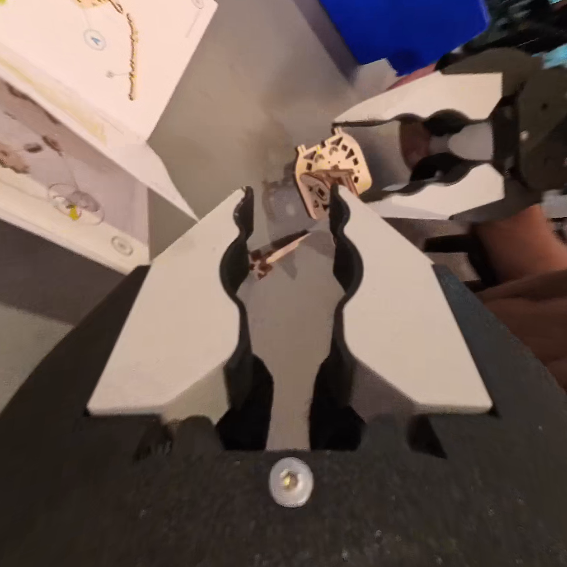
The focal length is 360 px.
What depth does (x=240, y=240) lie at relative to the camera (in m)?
0.104

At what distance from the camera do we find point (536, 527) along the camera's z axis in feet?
0.164

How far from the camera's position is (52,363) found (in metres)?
0.074

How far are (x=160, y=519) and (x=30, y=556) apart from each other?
0.58 inches

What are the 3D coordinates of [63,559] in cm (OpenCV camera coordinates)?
(-2.6, 3.1, 5.0)

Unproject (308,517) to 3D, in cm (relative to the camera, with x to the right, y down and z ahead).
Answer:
(0.3, 2.9, 5.2)

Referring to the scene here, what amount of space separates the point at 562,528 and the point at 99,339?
8.2 cm

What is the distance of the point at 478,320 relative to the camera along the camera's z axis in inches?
3.15

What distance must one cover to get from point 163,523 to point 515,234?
393 millimetres

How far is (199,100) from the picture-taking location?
0.177m

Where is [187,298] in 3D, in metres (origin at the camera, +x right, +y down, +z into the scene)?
(-0.022, 0.002, 0.087)

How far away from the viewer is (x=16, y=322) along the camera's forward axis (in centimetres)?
13.2

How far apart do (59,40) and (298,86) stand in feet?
0.480

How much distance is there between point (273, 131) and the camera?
21.5 cm

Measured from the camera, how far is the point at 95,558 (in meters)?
0.049

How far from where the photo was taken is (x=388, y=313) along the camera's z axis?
82 mm
